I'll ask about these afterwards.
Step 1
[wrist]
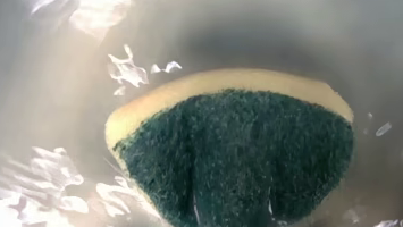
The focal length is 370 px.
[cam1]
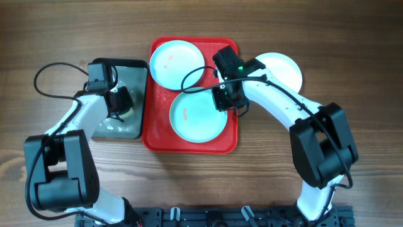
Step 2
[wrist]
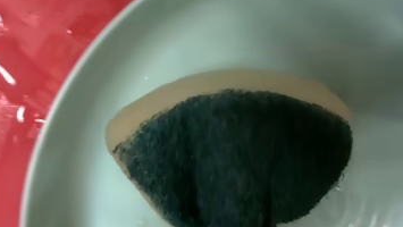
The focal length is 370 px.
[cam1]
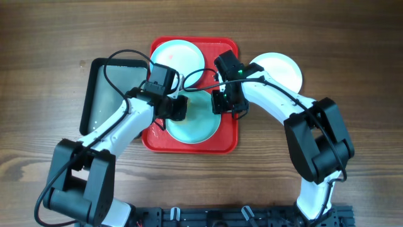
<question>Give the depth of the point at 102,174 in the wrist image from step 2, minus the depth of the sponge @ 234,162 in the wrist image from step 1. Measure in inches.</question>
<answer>1.2in.</answer>
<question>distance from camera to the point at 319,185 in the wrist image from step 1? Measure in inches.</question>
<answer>Around 3.5in.</answer>
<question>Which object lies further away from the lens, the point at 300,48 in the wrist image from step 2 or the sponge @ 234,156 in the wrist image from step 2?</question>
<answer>The point at 300,48 in the wrist image from step 2.</answer>
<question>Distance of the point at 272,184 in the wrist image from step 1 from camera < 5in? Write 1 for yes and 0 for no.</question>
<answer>1</answer>
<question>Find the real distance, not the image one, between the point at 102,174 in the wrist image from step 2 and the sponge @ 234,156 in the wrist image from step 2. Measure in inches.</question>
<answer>Around 2.0in.</answer>
